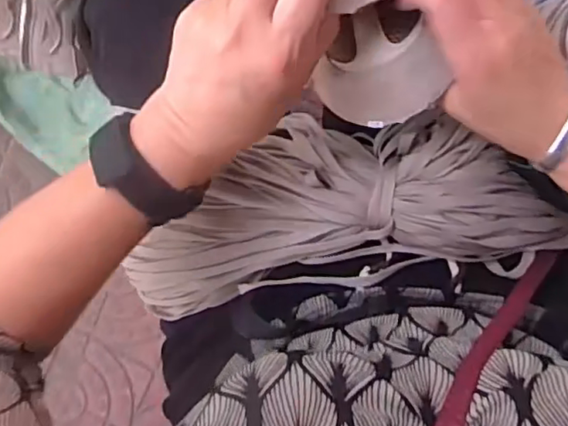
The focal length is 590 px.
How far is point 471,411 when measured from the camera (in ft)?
0.86

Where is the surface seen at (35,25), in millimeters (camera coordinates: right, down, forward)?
(-329, -251, 805)

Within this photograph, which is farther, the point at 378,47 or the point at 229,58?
the point at 378,47

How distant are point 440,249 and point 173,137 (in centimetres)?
18.8

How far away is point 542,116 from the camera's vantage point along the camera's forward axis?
0.33 meters

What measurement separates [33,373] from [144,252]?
123 millimetres

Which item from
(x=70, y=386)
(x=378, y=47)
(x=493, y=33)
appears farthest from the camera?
(x=70, y=386)

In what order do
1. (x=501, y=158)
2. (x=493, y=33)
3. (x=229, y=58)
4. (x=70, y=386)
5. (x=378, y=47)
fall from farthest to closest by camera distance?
1. (x=70, y=386)
2. (x=501, y=158)
3. (x=378, y=47)
4. (x=493, y=33)
5. (x=229, y=58)

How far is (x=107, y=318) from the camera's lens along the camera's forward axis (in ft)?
3.37

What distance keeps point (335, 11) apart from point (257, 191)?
14.8cm

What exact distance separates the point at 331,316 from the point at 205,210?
0.12 meters

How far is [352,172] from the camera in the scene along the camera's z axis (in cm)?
39.9

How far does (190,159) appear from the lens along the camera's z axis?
0.32 meters

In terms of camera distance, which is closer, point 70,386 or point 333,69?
point 333,69

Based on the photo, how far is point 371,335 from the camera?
0.36 m

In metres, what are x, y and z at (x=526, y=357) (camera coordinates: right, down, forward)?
(0.116, 0.068, 0.278)

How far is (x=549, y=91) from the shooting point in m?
0.32

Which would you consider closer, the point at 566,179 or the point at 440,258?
the point at 566,179

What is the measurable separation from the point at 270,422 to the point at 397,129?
21.7 centimetres

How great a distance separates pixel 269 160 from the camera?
40.9 cm

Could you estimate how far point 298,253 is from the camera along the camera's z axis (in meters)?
0.42

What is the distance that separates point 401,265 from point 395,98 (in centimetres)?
12.3

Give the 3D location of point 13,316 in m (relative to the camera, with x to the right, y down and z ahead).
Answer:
(-0.142, 0.054, 0.334)
